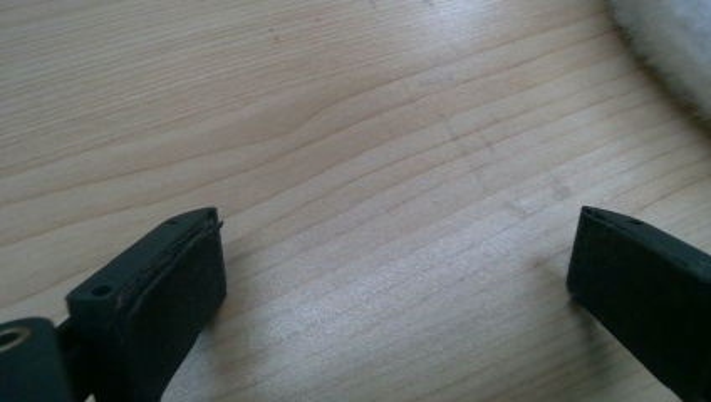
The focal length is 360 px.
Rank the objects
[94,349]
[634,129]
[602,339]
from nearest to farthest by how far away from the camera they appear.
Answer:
[94,349], [602,339], [634,129]

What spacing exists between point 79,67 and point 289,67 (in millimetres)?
77

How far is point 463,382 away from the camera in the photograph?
0.099 meters

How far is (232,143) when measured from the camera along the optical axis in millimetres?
118

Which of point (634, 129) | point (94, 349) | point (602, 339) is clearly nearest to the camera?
point (94, 349)

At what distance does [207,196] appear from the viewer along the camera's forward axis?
11.2 cm

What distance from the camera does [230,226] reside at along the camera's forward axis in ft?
0.370

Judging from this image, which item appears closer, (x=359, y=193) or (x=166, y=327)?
(x=166, y=327)

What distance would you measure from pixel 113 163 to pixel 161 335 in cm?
7.5

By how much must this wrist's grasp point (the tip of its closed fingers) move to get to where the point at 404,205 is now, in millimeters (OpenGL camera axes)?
(5, 5, -2)

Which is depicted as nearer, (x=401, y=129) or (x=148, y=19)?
(x=401, y=129)

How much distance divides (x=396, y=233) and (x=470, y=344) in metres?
0.038

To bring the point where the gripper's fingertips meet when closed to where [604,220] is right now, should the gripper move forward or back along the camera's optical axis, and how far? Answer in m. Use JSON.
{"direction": "back", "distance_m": 0.033}

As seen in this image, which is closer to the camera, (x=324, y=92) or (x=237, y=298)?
(x=237, y=298)

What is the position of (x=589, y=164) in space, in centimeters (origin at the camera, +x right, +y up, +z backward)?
(7.7, 1.2, -11.9)

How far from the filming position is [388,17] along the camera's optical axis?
14.2cm

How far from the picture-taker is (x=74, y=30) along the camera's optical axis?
0.140 metres

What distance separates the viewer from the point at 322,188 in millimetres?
113

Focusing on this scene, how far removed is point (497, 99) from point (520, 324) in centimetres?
7.4

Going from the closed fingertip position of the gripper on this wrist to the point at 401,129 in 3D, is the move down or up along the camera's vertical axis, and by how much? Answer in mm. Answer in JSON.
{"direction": "up", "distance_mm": 30}

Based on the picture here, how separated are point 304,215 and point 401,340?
47 mm

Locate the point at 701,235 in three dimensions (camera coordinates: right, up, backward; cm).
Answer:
(10.7, -1.1, -11.1)

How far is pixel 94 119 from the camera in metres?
0.122

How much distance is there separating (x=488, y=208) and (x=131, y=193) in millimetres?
112

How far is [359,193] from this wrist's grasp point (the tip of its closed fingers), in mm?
13

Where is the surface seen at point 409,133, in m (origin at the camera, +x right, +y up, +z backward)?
(0.019, 0.022, -0.121)

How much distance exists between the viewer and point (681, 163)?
4.71 inches
